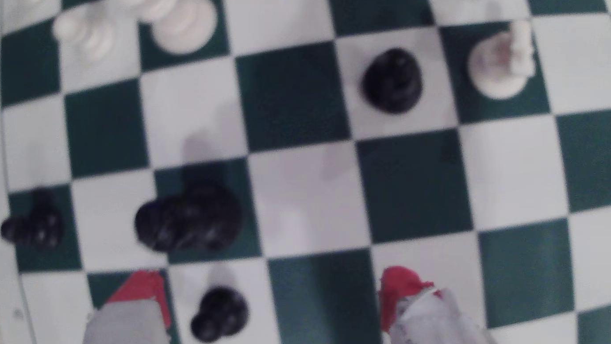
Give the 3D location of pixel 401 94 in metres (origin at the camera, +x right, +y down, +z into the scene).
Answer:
(0.028, -0.023, 0.157)

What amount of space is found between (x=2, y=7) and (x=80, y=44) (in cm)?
6.6

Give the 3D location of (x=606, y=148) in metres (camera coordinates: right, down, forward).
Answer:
(0.110, -0.009, 0.175)

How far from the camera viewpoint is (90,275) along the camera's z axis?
0.195 meters

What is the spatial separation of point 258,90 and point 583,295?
0.141 metres

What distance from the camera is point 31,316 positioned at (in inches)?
7.81

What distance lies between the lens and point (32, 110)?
199 mm

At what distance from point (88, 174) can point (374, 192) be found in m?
0.108

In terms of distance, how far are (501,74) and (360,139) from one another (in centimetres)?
5.3

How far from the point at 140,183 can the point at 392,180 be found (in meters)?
0.090

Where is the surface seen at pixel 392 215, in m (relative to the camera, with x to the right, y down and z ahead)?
(0.029, 0.015, 0.183)

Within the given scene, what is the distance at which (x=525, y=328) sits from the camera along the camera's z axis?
17.7cm

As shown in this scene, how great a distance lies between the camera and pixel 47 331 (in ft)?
0.648

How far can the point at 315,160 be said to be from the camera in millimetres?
186

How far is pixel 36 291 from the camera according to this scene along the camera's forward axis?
0.198m

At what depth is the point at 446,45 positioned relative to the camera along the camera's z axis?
0.182 meters

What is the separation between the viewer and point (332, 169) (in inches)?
7.31

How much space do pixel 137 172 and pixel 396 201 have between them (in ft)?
0.307
